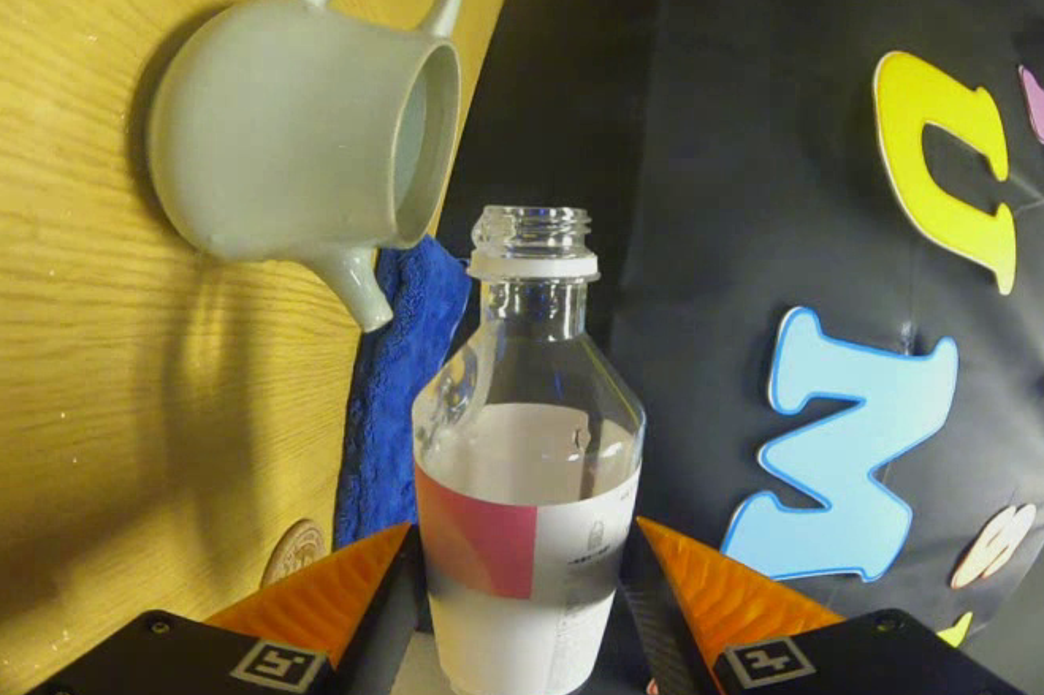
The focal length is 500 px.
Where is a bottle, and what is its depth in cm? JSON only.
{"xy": [526, 413], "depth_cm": 10.2}
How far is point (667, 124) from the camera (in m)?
0.438
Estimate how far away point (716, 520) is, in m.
0.453
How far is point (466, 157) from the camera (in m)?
0.456
